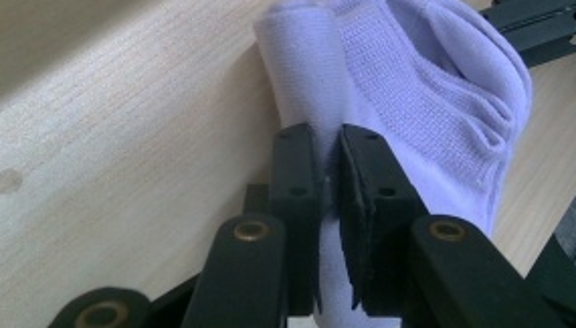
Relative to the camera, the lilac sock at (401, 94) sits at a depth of 11 cm.
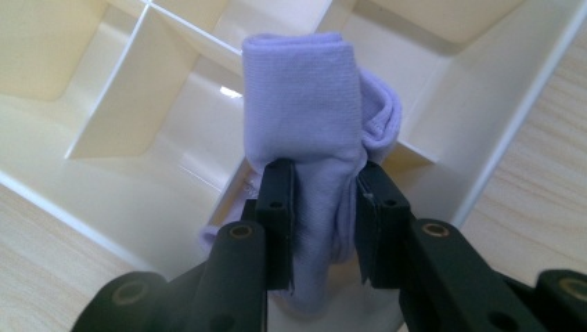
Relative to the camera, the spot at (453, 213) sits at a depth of 7 cm.
